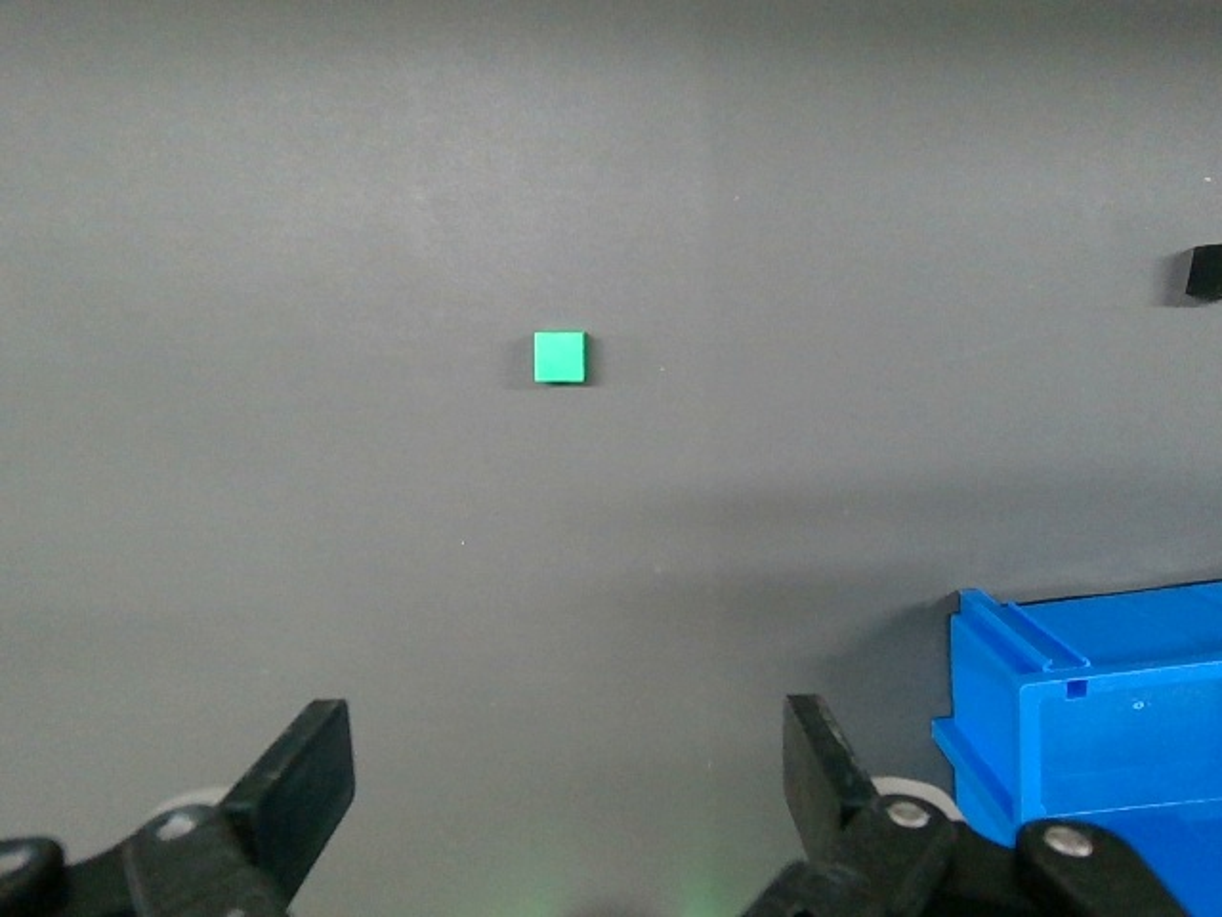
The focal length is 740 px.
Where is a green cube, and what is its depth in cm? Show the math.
Position in the image: (558, 348)
Edges: (560, 331), (560, 383)
Apparent size = 383 - 331 = 52 px
True size ≈ 3.7 cm
Depth = focal length × true size / apparent size = 740 × 3.7 / 52 = 52.7 cm
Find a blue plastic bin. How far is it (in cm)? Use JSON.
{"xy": [1117, 746], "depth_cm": 62.6}
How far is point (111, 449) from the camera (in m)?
0.583
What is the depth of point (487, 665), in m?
0.620
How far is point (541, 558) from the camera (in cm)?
60.0
